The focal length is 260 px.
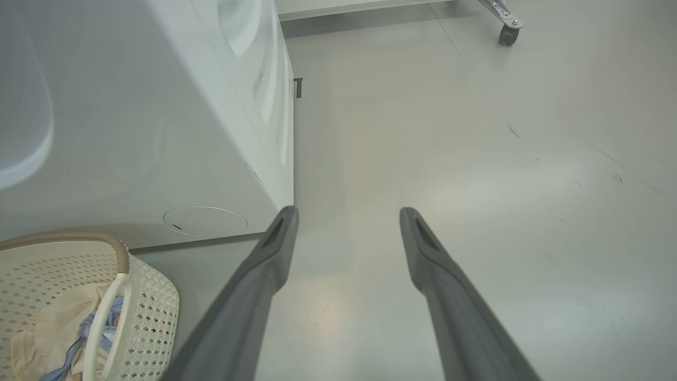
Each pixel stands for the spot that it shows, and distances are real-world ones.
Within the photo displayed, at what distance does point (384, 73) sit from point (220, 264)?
1.938 ft

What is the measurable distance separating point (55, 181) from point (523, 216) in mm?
644

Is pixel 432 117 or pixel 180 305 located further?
pixel 432 117

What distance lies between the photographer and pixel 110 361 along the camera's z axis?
0.841 feet

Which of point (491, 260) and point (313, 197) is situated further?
point (313, 197)

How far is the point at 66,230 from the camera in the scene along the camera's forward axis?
0.354m

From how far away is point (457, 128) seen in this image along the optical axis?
1.817 feet

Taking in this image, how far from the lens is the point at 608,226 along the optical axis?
40.9 cm

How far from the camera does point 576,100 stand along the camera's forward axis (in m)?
0.568

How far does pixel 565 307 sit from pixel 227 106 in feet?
1.664

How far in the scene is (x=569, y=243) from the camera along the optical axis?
0.402m

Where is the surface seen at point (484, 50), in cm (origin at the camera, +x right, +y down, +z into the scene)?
(41.2, -38.1, 69.6)

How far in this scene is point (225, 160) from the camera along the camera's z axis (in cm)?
27.1

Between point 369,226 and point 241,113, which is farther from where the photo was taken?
point 369,226

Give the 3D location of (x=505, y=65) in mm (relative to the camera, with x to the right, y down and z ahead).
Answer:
(444, -321, 655)

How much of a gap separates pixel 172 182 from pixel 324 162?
0.295 meters

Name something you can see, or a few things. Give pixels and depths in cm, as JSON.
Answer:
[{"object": "caster wheel", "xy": [507, 34], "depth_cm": 68.0}]

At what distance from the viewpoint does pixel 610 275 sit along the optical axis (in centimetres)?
36.9
